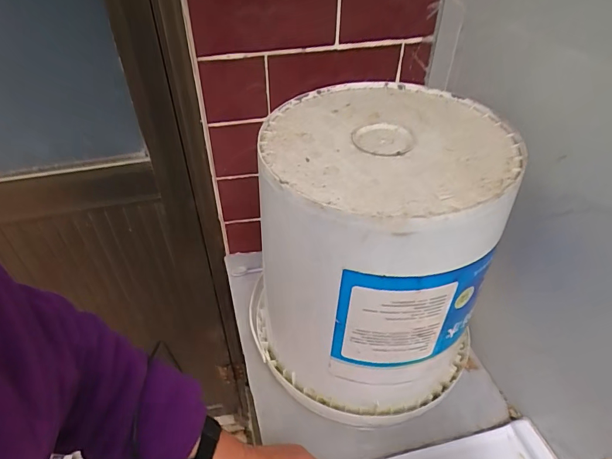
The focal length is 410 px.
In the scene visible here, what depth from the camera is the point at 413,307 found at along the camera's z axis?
42.0 centimetres

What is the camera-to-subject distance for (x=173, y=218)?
2.504 feet

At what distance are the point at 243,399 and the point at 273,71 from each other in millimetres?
932

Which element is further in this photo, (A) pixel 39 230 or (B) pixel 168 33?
(A) pixel 39 230

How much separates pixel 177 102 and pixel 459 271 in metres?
0.45

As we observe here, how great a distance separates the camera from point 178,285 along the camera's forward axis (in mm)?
900

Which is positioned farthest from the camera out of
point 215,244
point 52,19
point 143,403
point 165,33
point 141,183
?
point 215,244

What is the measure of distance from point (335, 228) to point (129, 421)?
0.839 feet

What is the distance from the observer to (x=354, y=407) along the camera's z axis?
1.797ft

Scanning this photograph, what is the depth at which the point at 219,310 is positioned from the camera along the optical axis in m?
0.98

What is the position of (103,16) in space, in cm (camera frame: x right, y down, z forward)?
(-26.4, -27.8, 51.4)

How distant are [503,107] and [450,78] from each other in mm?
91

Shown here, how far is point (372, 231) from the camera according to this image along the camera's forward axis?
14.13 inches

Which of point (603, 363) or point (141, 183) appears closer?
point (603, 363)

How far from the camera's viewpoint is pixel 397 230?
0.36 meters

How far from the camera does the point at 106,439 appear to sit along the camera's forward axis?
35.6 cm

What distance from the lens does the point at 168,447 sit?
1.218 feet

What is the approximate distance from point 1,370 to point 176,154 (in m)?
0.55

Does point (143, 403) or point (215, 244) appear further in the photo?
point (215, 244)

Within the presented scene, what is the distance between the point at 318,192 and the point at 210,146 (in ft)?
1.14

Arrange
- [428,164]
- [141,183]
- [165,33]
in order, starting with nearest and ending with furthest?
[428,164], [165,33], [141,183]

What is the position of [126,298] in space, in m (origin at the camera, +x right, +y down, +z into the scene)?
(-0.387, 0.150, 0.857)

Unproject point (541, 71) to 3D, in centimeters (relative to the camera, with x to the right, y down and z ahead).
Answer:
(31.4, -21.2, 58.4)
